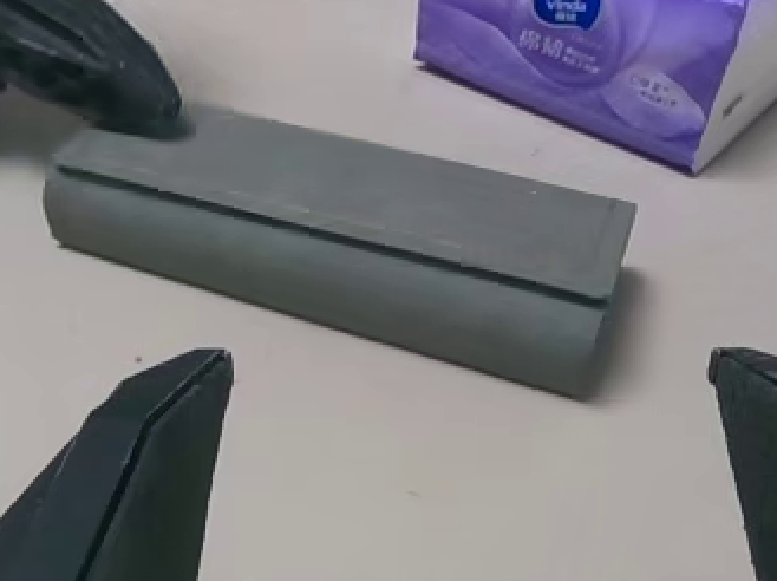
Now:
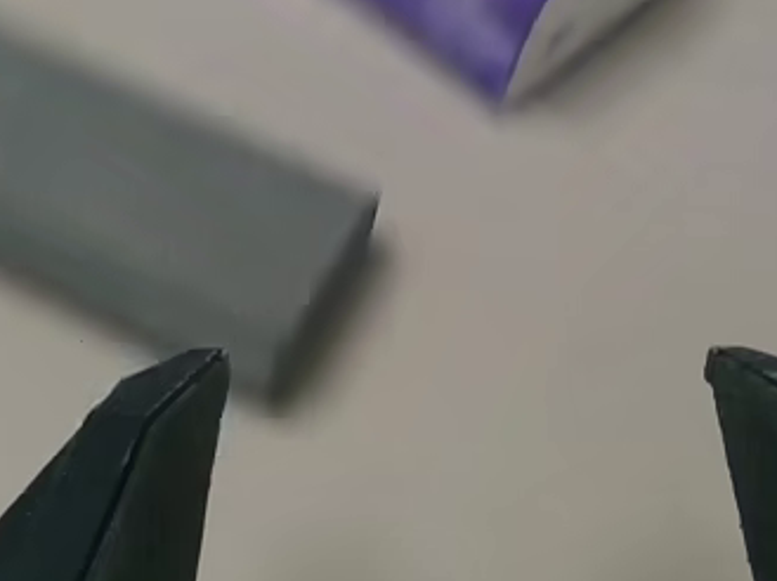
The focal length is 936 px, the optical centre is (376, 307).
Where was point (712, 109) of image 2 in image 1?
out of view
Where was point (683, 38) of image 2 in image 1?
out of view
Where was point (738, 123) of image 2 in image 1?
out of view
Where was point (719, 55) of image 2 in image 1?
out of view
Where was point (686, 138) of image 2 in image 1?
out of view
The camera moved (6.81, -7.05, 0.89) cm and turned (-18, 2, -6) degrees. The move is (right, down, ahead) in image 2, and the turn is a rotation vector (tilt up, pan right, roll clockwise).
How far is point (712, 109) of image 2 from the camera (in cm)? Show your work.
Same point in image 1: out of view, so can't triangulate
Depth by eye ≈ 30.2 cm
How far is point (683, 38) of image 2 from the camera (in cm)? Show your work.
Same point in image 1: out of view, so can't triangulate
Depth by eye ≈ 31.8 cm
